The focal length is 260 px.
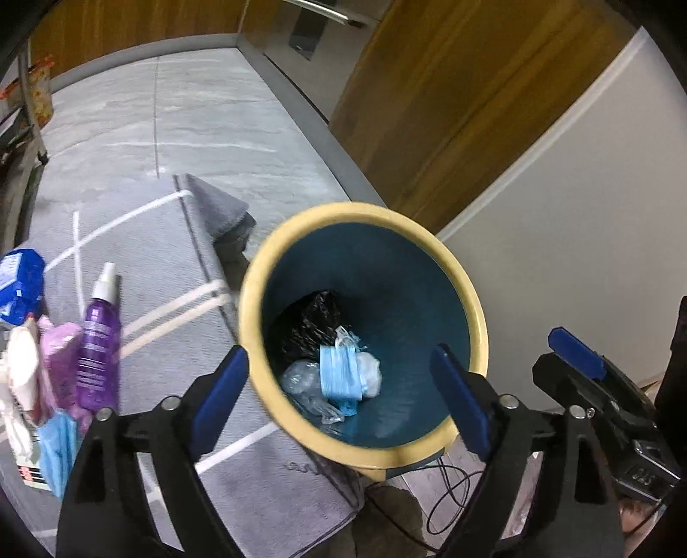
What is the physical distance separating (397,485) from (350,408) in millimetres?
225

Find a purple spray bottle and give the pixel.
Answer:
[99, 344]

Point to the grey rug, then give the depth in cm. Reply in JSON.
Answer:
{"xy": [172, 258], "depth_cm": 20.7}

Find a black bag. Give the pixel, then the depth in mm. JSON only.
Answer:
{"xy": [311, 318], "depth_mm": 389}

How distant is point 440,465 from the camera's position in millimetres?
433

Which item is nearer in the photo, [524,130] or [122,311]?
[122,311]

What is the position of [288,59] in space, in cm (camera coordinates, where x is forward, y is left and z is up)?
(62.7, 16.9, 73.1)

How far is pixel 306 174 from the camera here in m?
0.64

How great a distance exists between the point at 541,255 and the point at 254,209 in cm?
52.8

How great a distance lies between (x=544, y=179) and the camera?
19.3cm

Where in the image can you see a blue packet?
(19, 288)

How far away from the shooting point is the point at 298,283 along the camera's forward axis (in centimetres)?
34.0

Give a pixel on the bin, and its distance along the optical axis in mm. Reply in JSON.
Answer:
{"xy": [477, 326], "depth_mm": 269}

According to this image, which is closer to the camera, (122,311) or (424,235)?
(122,311)

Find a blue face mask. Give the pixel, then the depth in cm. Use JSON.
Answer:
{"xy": [339, 374], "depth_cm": 35.1}

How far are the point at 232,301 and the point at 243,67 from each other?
47.61 inches

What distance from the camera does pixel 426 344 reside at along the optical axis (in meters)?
0.34

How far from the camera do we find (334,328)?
411 millimetres

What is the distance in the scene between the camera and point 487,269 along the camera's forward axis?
0.29 m

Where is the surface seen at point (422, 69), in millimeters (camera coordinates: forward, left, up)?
(337, -146, 374)

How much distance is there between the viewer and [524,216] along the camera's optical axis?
0.23 meters

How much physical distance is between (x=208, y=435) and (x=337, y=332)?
347mm

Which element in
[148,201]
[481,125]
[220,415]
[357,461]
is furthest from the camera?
[481,125]
